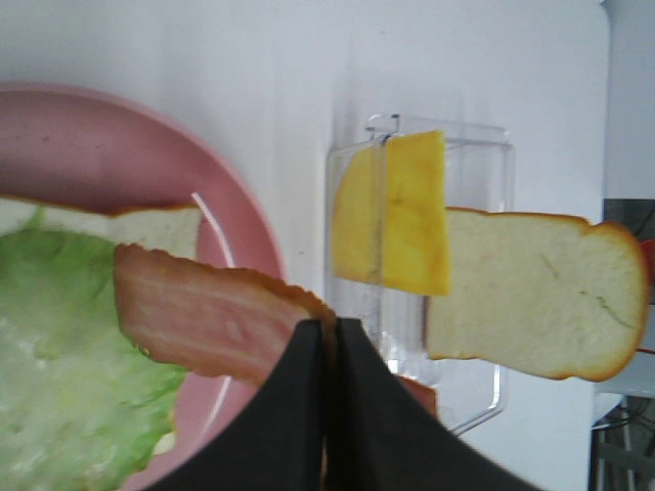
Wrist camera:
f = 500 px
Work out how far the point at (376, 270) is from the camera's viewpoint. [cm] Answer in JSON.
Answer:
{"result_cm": 27.2}
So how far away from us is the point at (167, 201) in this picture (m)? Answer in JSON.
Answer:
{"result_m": 0.232}
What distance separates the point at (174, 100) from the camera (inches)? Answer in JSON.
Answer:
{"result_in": 9.6}
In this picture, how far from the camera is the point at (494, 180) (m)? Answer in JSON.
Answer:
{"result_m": 0.377}
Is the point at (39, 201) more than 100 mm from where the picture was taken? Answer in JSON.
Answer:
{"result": true}
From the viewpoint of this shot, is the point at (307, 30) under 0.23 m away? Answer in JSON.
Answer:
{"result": false}
